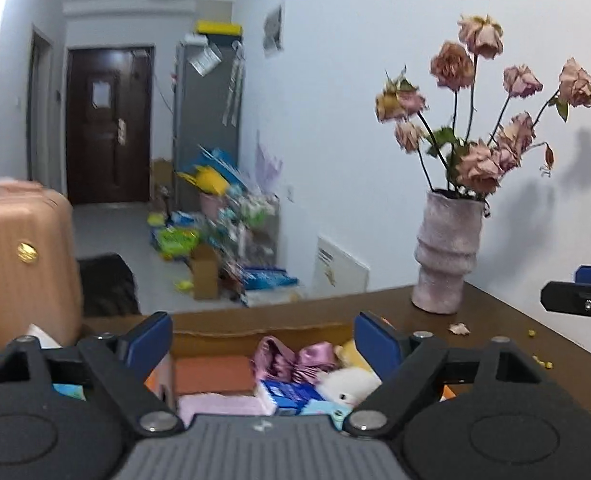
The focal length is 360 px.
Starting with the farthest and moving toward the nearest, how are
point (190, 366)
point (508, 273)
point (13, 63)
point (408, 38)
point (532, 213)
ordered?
point (13, 63)
point (408, 38)
point (508, 273)
point (532, 213)
point (190, 366)

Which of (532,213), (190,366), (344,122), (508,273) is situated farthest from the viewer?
(344,122)

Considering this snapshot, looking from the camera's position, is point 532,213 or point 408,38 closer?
point 532,213

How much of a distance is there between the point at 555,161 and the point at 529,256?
0.713 feet

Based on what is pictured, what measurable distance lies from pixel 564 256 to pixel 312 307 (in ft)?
1.796

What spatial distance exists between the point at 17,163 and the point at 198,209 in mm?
1682

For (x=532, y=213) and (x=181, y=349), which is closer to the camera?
(x=181, y=349)

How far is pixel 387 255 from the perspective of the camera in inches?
47.56

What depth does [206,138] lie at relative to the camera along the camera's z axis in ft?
9.289

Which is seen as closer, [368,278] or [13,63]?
[368,278]

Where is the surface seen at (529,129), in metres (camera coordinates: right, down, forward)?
(0.399, -0.180, 0.490)

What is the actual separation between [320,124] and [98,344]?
162.3 centimetres

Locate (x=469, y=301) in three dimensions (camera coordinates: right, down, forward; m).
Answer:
(0.398, 0.140, 0.742)

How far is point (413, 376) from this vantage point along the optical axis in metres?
0.078

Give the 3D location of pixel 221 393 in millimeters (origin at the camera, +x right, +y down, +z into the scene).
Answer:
(-85, 183, 390)

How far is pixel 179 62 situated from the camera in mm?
2570

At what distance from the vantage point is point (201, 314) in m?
0.619

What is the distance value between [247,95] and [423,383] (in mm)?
2830

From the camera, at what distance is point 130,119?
3.975m

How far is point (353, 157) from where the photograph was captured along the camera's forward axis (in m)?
1.370

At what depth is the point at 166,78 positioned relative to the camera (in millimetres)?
3967

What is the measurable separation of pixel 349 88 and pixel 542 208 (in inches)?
36.85

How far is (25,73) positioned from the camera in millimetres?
2203
